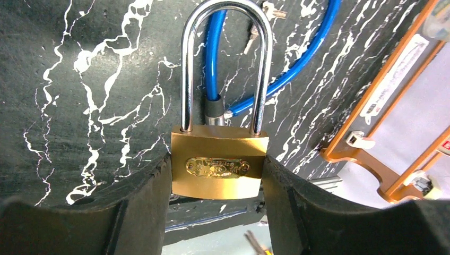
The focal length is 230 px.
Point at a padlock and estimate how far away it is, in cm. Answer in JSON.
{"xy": [217, 151], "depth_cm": 13.1}
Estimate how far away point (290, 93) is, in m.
0.363
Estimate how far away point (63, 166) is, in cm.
24.1
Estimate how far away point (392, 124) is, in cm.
67.0
